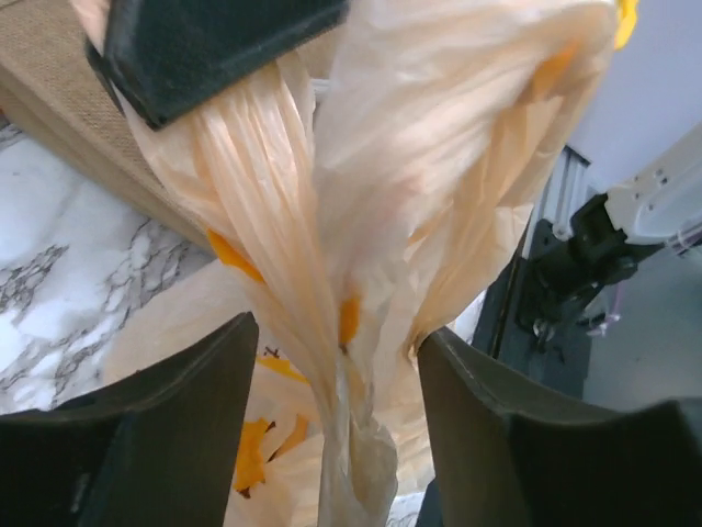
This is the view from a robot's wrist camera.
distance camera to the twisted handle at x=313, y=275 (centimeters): 9.9
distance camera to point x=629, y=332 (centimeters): 59.4
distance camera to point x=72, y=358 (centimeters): 32.2
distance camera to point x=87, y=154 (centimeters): 30.2
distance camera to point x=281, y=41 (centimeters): 7.8
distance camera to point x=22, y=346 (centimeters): 31.3
